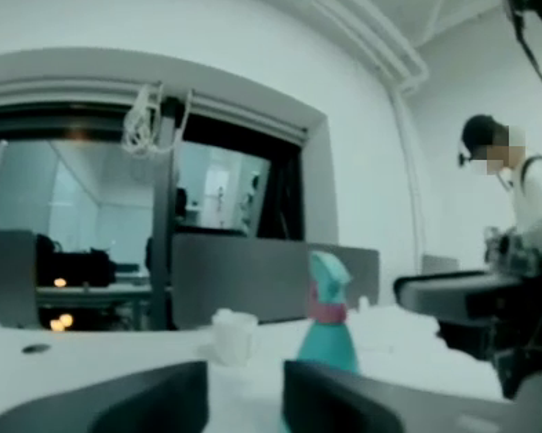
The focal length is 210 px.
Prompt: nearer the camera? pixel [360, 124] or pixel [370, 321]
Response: pixel [370, 321]

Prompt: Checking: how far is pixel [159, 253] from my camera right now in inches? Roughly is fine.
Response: 29

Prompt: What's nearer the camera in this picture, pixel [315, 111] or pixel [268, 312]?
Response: pixel [268, 312]

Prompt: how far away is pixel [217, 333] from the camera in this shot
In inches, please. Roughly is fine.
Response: 12

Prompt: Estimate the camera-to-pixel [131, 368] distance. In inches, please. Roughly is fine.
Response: 9

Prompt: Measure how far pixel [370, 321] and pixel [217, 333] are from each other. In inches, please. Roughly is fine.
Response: 19

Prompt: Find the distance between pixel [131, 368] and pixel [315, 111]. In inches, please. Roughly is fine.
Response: 50

